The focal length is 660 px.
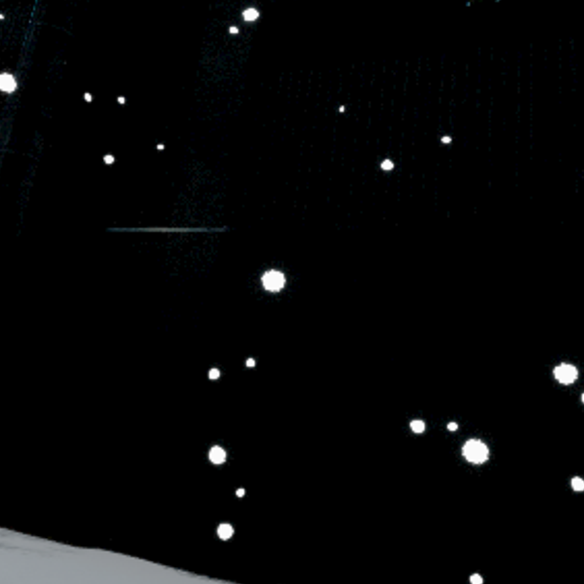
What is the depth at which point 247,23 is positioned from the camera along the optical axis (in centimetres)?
1157

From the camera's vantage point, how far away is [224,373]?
977 centimetres

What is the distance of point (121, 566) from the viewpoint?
25.4ft

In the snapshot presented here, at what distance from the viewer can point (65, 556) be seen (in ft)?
24.5
